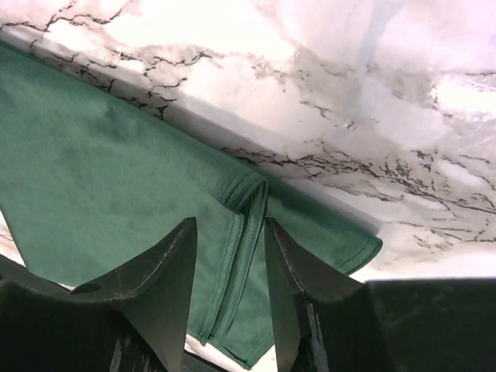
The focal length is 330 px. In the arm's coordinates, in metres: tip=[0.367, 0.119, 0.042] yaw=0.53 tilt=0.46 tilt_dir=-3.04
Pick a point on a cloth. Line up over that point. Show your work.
Cloth: pixel (93, 178)
Going straight down, the gripper lands at: (244, 203)
Gap right in the picture: about -0.110 m
Gap up in the picture: about -0.024 m, ignoring height (the point only appears above the landing spot because of the viewpoint)
Picture right, in the arm's axes = (cos(yaw), sin(yaw)) = (cos(0.53), sin(0.53)) = (0.863, 0.506)
Picture up, in the arm's axes = (-sin(yaw), cos(yaw)) = (-0.506, 0.863)
Move = gap right * picture right + gap up * picture up = -0.110 * (0.863, 0.506) + (-0.024) * (-0.506, 0.863) = (-0.083, -0.076) m
Target = tip + move = (0.367, 0.119) + (-0.083, -0.076) = (0.284, 0.043) m
Distance to move = sqrt((-0.083)^2 + (-0.076)^2) = 0.113 m
Lined up already (within 0.02 m)? 0.113 >= 0.02, so no
